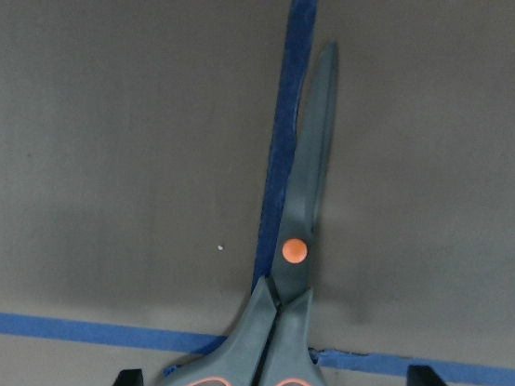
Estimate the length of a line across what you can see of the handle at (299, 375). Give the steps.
Actual size ≈ 3.0 cm
Edge pixels: (264, 364), (325, 384)
Size in pixels = √((325 - 264)² + (384 - 364)²) = 64 px
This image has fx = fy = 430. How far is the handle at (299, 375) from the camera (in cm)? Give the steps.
Distance = focal length · actual size / size in pixels = 430 · 3.0 / 64 = 20.2 cm
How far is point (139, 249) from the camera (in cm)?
18.5
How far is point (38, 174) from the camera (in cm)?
17.8
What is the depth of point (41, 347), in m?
0.194
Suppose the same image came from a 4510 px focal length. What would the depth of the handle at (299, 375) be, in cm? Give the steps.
Distance = focal length · actual size / size in pixels = 4510 · 3.0 / 64 = 211.4 cm
